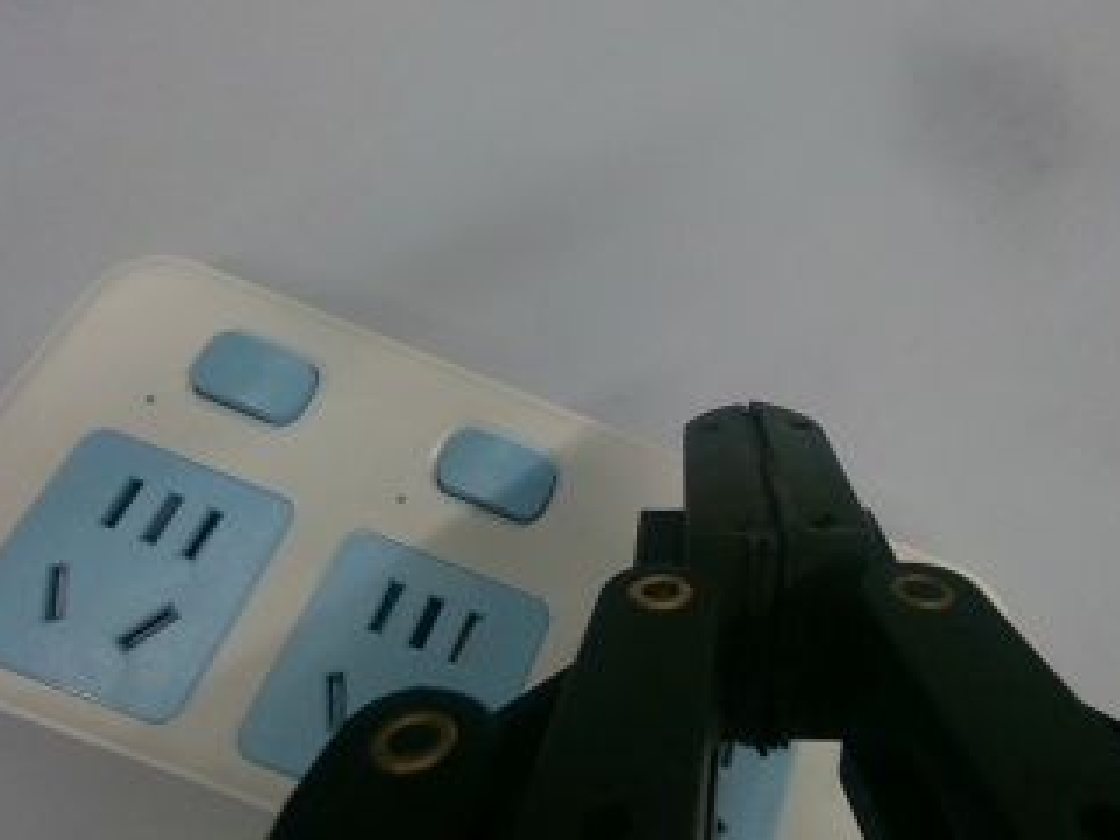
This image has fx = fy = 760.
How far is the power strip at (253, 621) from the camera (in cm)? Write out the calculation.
Actual span ≈ 7.0 cm
Endpoints: (190, 779), (368, 334)
Span in pixels = √((368 − 190)² + (779 − 334)²) = 479 px
Depth = focal length × actual span ÷ span in pixels = 760 × 7.0 ÷ 479 = 11.1 cm
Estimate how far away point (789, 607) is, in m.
0.079
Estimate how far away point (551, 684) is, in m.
0.069
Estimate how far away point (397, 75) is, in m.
0.185
